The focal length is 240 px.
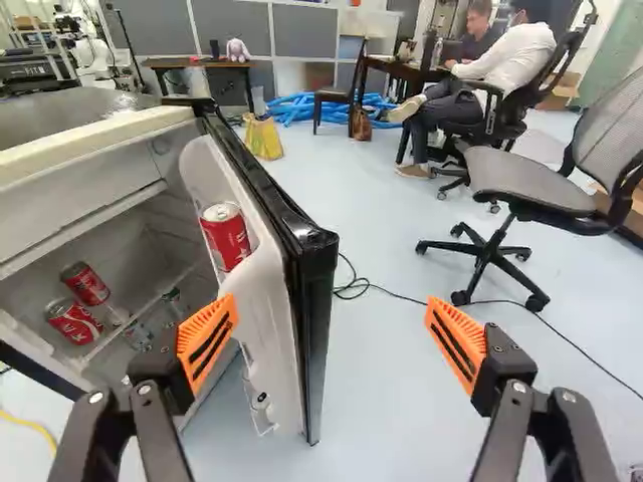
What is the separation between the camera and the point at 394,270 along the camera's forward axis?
1296 mm

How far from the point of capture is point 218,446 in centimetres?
68.0

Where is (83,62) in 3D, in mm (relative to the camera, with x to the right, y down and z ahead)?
(-2193, -1673, 2011)

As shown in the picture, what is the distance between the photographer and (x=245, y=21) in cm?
269.6

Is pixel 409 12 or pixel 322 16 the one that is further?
pixel 409 12

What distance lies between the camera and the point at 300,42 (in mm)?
3040

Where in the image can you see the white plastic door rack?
(263, 320)

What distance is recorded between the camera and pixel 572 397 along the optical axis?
0.10 m

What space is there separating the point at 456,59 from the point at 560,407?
2.71 metres

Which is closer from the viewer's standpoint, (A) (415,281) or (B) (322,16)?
(A) (415,281)

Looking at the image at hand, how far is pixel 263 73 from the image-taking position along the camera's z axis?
3.09 meters

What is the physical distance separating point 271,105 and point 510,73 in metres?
2.76

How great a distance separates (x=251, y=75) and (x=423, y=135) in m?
2.47

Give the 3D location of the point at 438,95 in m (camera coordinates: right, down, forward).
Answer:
(0.822, -1.188, 1.819)

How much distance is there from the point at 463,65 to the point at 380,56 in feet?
4.03

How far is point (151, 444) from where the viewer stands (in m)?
0.08

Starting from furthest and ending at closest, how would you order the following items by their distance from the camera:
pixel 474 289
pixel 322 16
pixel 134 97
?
pixel 322 16, pixel 474 289, pixel 134 97

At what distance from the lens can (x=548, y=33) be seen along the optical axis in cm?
128.0
